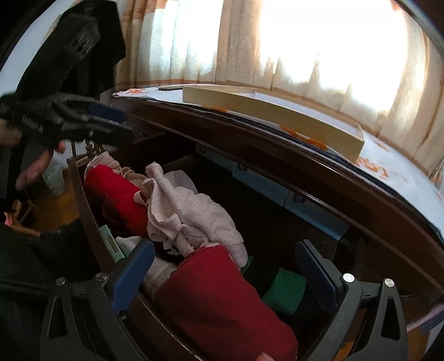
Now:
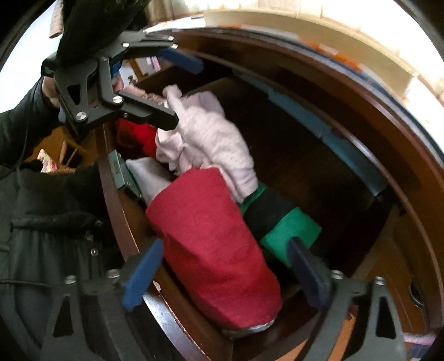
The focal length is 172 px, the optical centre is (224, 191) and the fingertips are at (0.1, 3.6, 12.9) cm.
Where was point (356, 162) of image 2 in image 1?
[316, 218]
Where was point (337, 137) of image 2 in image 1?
[298, 202]
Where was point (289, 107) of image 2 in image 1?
[254, 183]
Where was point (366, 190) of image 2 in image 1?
[330, 238]
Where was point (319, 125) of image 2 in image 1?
[282, 195]
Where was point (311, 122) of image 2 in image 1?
[274, 194]
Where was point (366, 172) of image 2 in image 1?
[327, 224]
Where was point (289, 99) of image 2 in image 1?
[255, 176]
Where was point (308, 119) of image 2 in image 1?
[271, 191]
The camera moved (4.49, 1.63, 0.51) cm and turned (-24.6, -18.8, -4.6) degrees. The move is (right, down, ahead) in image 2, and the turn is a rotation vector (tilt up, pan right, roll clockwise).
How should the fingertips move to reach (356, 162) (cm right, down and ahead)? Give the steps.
Same point in image 1: (316, 218)
Lens distortion: too large to triangulate
Estimated depth ≈ 18.9 cm
Right of the camera ≈ 18.7 cm
Down from the camera ≈ -4.2 cm
From the fingertips = (right, down, depth) − fingertips = (18.7, -4.2, 18.9) − (0.1, 3.6, 12.9) = (18.6, -7.8, 6.0) cm
Would the fingertips close on that exact spot? no
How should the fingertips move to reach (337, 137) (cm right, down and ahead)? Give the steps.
Same point in image 1: (298, 202)
Lens distortion: too large to triangulate
Estimated depth ≈ 20.0 cm
Right of the camera ≈ 16.2 cm
Down from the camera ≈ -7.7 cm
From the fingertips = (right, down, depth) − fingertips = (16.2, -7.7, 20.0) − (0.1, 3.6, 12.9) = (16.1, -11.3, 7.1) cm
Would the fingertips close on that exact spot? no
